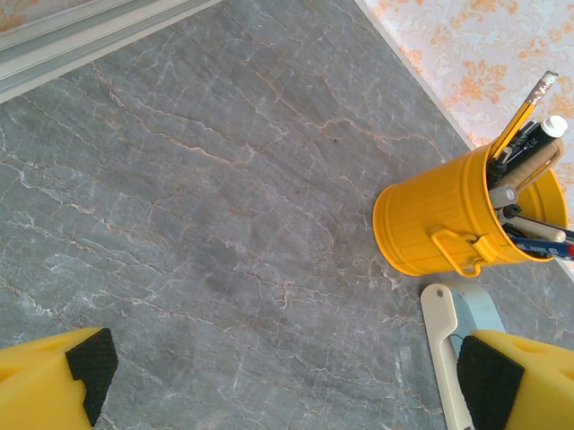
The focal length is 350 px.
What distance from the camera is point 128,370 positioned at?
21.7 cm

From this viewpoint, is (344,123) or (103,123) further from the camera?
(344,123)

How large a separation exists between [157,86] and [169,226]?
11.1cm

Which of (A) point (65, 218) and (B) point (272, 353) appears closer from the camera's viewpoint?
(A) point (65, 218)

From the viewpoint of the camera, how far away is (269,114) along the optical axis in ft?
1.019

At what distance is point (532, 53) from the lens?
362 mm

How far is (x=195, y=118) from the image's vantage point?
11.00 inches

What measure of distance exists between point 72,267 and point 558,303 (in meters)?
0.516

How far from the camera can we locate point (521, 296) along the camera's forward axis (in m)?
0.398

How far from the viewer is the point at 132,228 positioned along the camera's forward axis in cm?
23.9

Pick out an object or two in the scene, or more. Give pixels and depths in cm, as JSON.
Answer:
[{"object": "cream-and-blue stapler", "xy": [438, 340], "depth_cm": 31.2}]

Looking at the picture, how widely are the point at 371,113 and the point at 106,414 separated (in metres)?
0.340

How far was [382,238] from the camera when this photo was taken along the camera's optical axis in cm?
31.9

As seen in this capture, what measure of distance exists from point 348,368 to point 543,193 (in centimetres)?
20.8

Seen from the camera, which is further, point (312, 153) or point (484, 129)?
point (484, 129)

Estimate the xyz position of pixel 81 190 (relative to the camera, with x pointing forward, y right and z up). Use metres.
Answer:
(0.231, -0.133, 0.017)

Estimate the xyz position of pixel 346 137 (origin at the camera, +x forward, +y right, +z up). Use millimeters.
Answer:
(343, 62, 76)

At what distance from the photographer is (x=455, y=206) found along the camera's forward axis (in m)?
0.249
